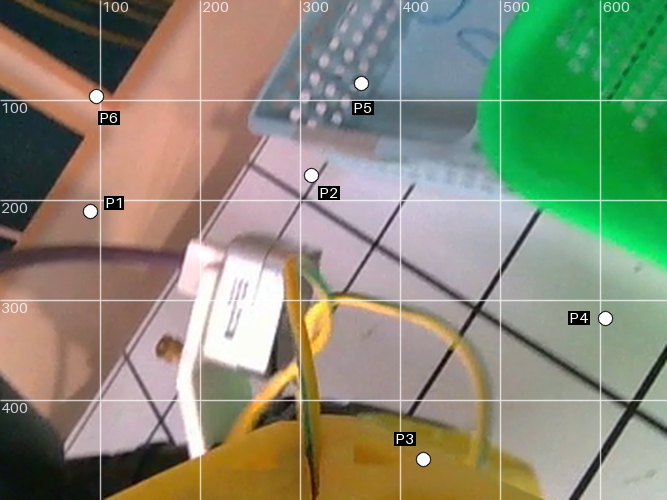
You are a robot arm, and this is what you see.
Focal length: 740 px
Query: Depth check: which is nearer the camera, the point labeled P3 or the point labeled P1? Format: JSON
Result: {"answer": "point labeled P3"}
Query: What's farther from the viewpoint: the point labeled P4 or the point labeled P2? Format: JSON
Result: {"answer": "point labeled P2"}
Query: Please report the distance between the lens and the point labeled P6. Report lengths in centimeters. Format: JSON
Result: {"answer_cm": 63.7}
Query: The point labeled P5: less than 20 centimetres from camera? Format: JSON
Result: {"answer": false}
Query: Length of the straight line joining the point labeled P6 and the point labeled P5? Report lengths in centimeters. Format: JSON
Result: {"answer_cm": 25.0}
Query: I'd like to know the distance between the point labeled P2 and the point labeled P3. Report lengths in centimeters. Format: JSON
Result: {"answer_cm": 49.5}
